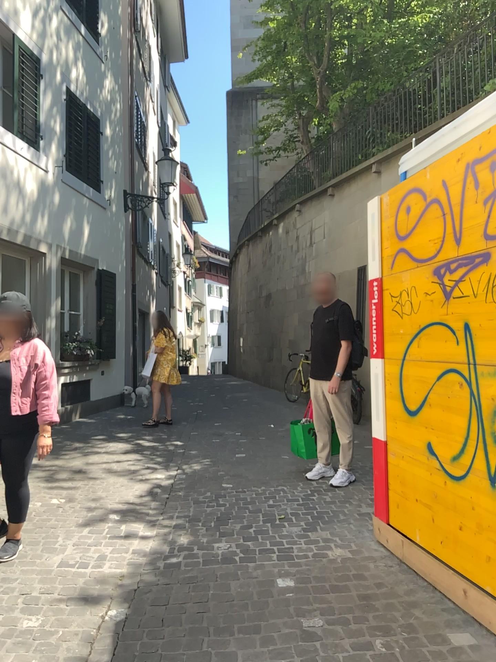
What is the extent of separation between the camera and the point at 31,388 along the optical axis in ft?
10.7

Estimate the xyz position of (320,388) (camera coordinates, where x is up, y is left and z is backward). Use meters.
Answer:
(-0.53, -0.64, -4.98)

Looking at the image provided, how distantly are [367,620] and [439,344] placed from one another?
135 centimetres

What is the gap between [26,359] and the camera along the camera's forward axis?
10.7 ft

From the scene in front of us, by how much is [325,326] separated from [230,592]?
260 centimetres

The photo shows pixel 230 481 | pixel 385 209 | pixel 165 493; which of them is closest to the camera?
pixel 385 209

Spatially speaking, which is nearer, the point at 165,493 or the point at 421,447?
the point at 421,447

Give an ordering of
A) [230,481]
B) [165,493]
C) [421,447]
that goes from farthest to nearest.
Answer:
[230,481], [165,493], [421,447]

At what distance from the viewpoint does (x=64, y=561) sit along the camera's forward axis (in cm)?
327

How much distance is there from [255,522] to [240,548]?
47cm

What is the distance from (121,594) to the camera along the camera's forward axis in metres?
2.85

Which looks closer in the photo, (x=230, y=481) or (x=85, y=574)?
(x=85, y=574)

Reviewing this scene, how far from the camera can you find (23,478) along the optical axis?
3322 millimetres

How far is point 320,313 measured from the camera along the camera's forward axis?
4.94 metres

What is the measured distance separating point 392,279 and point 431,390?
29.4 inches

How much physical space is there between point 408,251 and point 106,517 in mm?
2815

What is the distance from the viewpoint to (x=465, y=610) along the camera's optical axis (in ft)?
8.25

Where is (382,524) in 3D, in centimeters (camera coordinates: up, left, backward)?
(-120, -82, -339)

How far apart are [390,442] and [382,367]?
1.49 ft

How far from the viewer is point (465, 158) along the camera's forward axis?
8.19ft

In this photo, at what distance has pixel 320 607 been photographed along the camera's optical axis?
2648mm

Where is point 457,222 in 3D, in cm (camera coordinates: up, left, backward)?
(50, -98, -260)

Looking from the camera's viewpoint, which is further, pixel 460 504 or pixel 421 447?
pixel 421 447
